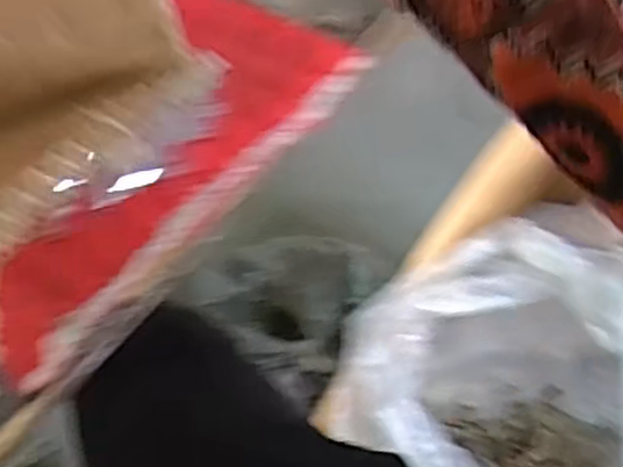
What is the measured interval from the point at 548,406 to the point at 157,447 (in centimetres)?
44.0

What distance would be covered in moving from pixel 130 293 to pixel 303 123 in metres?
0.16

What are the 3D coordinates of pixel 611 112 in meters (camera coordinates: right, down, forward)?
(0.077, -0.031, 0.197)

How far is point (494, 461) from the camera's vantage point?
760mm

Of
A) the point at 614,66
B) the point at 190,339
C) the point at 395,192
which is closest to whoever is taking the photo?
the point at 614,66

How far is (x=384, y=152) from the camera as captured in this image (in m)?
1.41

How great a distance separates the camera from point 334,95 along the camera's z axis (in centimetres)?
54.1

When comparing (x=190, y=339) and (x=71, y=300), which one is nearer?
(x=71, y=300)

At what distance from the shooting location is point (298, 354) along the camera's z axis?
1.02 meters

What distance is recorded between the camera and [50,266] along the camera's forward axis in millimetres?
487

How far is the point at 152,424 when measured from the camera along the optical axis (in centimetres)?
56.7

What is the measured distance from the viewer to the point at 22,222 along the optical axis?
14.5 centimetres

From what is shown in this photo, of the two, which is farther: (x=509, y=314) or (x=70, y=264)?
(x=509, y=314)

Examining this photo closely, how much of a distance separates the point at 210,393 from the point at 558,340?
396mm

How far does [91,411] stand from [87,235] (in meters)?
0.15

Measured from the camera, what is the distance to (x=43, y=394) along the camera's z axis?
1.488ft

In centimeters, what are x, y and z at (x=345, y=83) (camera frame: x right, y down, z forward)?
(2.4, -10.2, 54.3)

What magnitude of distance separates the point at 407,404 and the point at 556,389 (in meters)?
0.29

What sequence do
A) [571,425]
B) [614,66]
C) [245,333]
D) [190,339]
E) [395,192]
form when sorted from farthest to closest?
[395,192], [245,333], [571,425], [190,339], [614,66]

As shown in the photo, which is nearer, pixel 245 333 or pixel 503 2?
pixel 503 2

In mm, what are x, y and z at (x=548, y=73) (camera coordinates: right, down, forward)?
(62, -42, 205)

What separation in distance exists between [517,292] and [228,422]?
0.36m

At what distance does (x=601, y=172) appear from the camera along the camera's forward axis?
0.709ft
